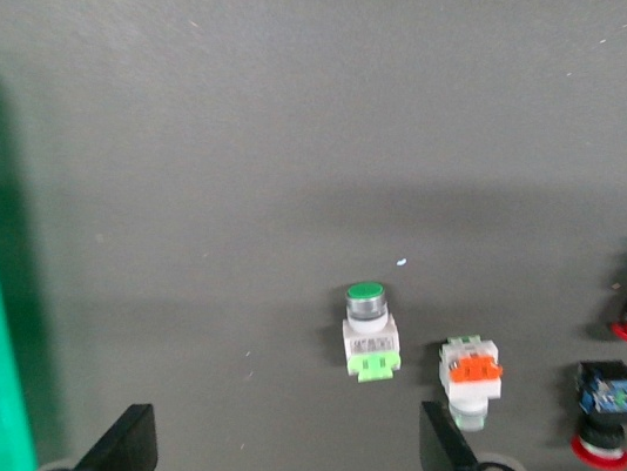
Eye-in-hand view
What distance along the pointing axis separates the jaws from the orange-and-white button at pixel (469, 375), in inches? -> About 5.8 in
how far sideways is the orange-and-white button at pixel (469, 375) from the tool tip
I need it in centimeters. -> 11.4 cm right
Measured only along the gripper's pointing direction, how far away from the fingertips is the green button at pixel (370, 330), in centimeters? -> About 13.9 cm
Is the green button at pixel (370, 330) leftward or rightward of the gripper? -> Right
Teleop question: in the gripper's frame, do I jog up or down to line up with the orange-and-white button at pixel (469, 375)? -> Down
